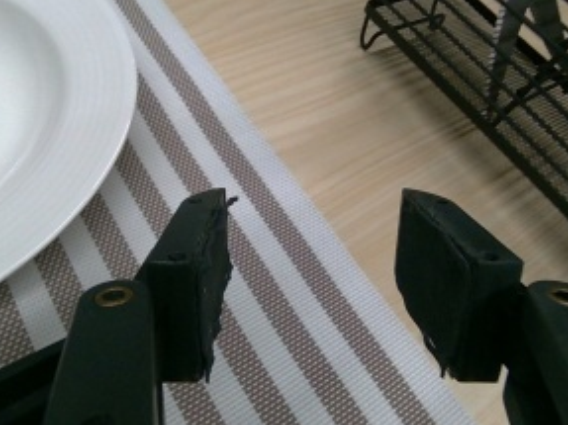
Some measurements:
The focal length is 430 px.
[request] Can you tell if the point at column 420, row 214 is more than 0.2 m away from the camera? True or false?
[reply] false
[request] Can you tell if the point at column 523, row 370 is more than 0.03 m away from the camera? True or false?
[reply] true
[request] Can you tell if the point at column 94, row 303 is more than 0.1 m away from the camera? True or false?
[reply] false
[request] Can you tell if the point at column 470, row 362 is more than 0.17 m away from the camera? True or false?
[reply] false
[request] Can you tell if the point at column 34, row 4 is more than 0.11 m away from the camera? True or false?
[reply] true
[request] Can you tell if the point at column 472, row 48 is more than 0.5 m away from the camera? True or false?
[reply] false
